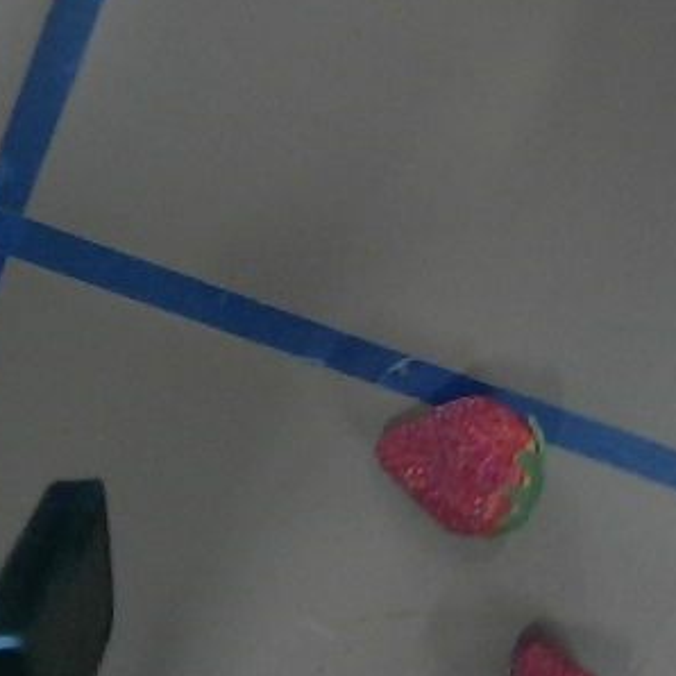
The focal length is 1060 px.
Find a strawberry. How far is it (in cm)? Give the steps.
Pixel: (468, 461)
Edges: (427, 413), (528, 514)
Apparent size = √((528 − 427)² + (514 − 413)²) = 143 px
Real size ≈ 3.2 cm
Depth = focal length × real size ÷ apparent size = 1060 × 3.2 ÷ 143 = 23.7 cm
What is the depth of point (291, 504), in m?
0.264
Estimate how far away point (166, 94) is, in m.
0.232
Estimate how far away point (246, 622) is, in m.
0.271
